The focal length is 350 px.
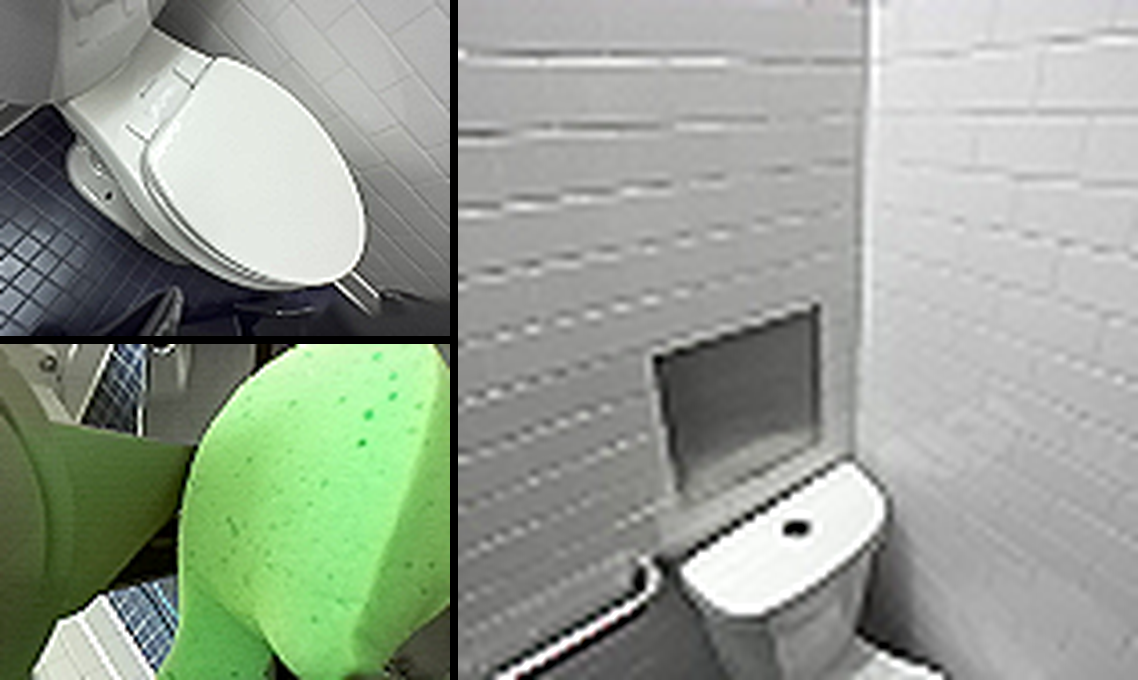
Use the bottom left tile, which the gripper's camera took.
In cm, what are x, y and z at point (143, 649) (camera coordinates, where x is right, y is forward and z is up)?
(-24.8, 111.3, -42.7)

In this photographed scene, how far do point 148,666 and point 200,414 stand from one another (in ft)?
2.84

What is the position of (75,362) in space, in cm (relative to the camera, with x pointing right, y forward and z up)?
(-45.8, 110.7, 46.1)

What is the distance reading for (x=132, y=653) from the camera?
112.1 cm

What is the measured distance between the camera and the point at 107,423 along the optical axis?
1.14m

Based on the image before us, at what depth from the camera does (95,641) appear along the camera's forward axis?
110.5 cm

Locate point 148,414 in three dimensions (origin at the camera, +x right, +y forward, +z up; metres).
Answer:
(-0.128, 0.603, 0.164)

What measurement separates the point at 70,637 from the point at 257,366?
97.3 centimetres

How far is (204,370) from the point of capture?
1.789ft

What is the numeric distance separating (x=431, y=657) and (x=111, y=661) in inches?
37.27

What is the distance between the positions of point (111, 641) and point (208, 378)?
0.90 metres

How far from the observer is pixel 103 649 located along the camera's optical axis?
1.10m

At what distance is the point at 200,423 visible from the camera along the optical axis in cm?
54.5

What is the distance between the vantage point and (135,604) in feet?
3.63

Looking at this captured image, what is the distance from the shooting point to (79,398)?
1.17 meters

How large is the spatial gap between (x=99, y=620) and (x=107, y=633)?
49mm

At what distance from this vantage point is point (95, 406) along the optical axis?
1170mm

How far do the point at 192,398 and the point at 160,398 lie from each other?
0.07 metres
